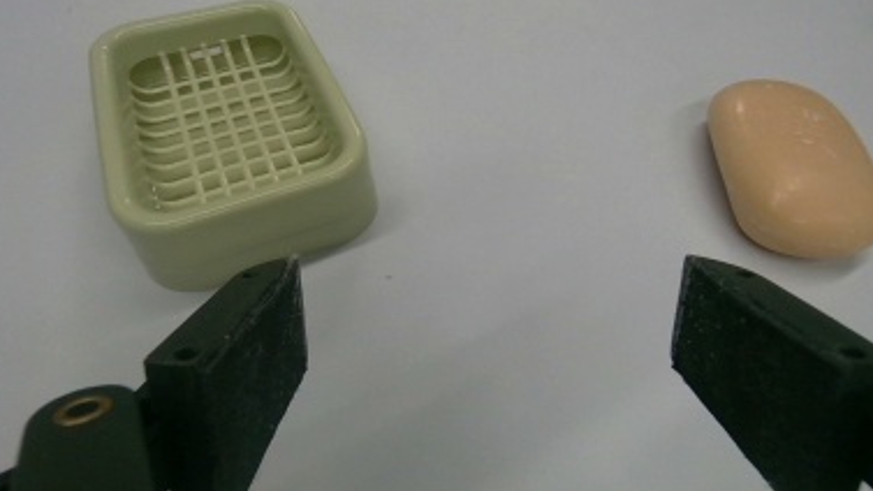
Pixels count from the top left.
What's the tan oval soap bar's width? Tell me briefly.
Around 2.2 in across.
Camera distance of the tan oval soap bar? Tell me briefly.
That's 7.3 in.
distance from the pale green soap dish located at (x=204, y=77) to the tan oval soap bar located at (x=793, y=158)? Tell me briefly.
Looks like 9.4 in.
